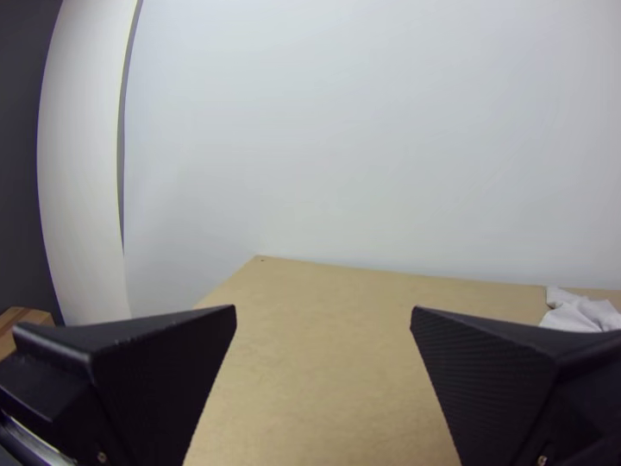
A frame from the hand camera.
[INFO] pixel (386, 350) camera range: 31.7cm
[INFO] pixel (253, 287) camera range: 46.6cm
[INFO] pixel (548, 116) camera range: 42.9cm
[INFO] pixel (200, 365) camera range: 7.9cm
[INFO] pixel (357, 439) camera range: 19.4cm
